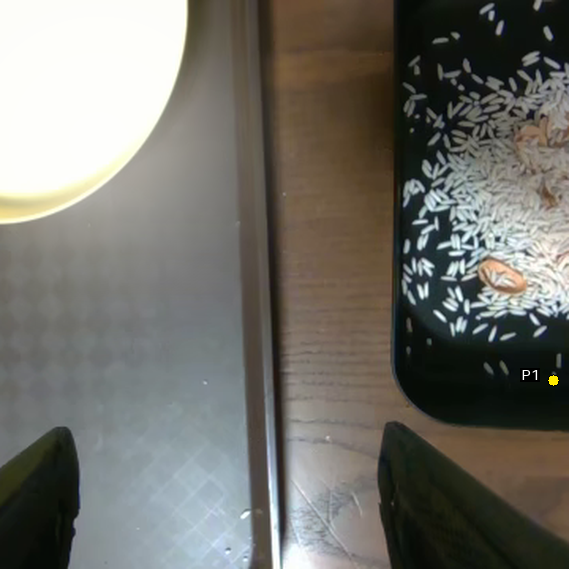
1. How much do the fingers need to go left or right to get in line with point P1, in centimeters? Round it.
right by 14 centimeters
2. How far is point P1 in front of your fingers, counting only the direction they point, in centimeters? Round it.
~11 centimeters
